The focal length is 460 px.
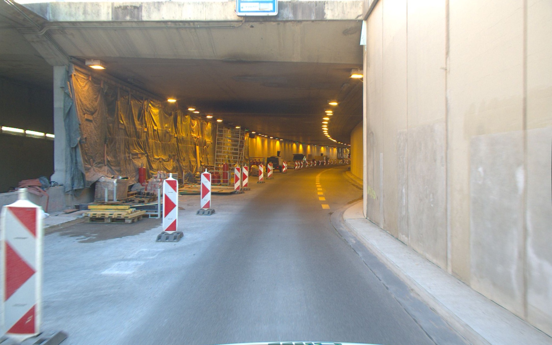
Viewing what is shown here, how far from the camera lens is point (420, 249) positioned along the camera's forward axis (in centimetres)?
774

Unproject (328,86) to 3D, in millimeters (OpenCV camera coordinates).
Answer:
(1951, -3256, 19035)

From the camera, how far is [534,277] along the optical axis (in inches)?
169

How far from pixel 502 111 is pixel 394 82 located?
4.68 m

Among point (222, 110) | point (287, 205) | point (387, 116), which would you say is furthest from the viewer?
point (222, 110)

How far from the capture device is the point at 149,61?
14.8 metres

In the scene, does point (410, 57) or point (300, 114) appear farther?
point (300, 114)

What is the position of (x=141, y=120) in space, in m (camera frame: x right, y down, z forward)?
(-6.31, -2.16, 21.16)

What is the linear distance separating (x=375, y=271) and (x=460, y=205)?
166 centimetres

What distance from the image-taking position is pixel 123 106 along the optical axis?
19.0 metres

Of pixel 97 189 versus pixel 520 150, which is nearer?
pixel 520 150

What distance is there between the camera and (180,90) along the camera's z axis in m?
21.0

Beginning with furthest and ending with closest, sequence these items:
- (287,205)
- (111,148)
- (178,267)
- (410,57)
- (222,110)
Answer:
(222,110) → (111,148) → (287,205) → (410,57) → (178,267)

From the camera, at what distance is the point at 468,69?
18.5 ft

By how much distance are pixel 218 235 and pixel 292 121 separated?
28453 millimetres

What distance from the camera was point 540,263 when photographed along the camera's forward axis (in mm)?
4191

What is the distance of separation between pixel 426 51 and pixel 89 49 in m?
10.4

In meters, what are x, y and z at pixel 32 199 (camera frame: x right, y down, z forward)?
(-6.52, 0.74, 12.17)

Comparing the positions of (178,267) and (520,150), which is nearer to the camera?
(520,150)

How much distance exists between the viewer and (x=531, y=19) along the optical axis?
4.28m

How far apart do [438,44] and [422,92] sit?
877 mm

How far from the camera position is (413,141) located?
799cm

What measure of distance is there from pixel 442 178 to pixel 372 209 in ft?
17.0
